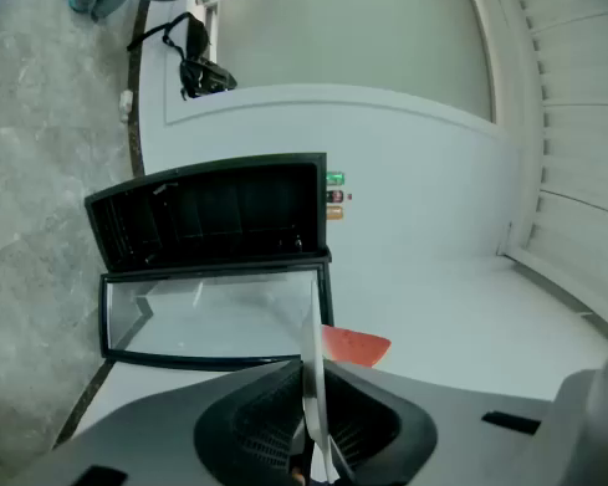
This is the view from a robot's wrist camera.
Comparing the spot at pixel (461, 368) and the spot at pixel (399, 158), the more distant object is the spot at pixel (399, 158).
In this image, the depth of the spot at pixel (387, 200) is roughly 99.6 centimetres.
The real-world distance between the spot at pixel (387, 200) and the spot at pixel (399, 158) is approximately 25.0 centimetres.
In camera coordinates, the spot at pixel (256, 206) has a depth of 94.4 centimetres.
